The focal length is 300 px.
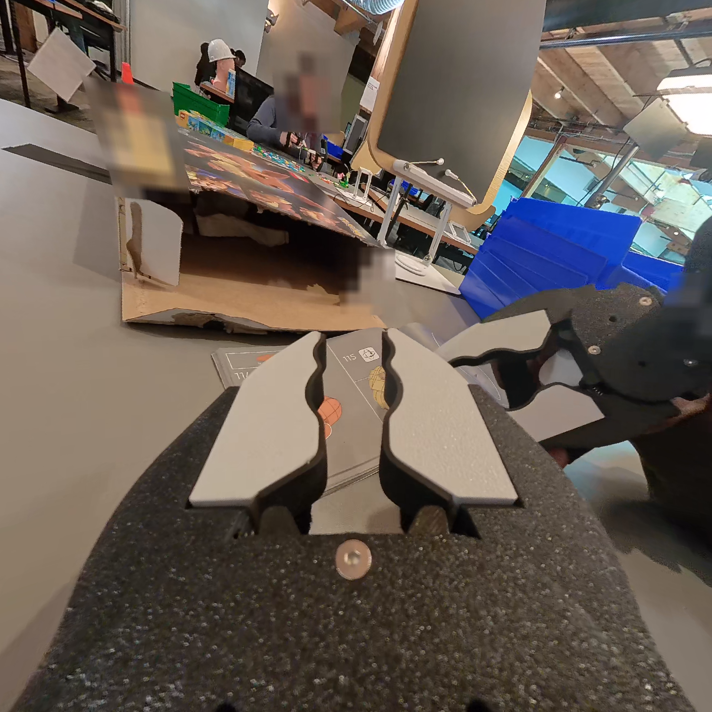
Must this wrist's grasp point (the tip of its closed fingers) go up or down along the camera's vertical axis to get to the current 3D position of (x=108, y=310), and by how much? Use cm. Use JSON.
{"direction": "up", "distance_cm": 2.2}

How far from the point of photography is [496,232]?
0.59 m

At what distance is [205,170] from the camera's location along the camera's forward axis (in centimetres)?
29.4

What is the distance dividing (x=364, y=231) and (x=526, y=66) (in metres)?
0.52

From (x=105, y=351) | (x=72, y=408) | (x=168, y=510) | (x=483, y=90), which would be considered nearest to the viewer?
(x=168, y=510)

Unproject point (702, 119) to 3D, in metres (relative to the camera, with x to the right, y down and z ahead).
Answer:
(0.783, -0.532, 0.674)

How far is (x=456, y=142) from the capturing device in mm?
559

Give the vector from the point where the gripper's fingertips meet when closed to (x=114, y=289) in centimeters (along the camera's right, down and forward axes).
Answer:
(-18.6, -4.2, 8.6)

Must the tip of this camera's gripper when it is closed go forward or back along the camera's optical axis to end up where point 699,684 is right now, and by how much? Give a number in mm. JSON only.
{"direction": "forward", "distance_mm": 40}

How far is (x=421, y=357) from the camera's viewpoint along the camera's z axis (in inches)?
4.19

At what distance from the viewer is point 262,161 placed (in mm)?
468

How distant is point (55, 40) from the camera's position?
257.0 centimetres

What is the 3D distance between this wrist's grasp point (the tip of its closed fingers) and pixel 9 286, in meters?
0.23

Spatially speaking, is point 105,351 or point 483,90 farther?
point 483,90

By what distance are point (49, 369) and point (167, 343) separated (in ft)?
0.20

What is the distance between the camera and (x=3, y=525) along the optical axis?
113 mm

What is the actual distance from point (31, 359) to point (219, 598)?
200 millimetres

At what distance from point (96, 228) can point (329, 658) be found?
373 mm

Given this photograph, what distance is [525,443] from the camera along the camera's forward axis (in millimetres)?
75

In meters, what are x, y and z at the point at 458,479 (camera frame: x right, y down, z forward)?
(0.023, 0.028, 0.067)

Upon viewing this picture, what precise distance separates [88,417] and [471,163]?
70.7cm

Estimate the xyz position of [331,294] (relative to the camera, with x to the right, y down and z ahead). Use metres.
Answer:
(-0.031, -0.077, 0.376)

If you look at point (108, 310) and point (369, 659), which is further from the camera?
point (108, 310)

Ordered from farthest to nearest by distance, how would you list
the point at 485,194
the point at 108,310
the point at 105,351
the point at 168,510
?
the point at 485,194
the point at 108,310
the point at 105,351
the point at 168,510

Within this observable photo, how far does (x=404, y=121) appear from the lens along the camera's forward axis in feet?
1.64

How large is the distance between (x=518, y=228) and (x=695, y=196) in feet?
23.67

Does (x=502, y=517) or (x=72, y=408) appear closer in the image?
(x=502, y=517)
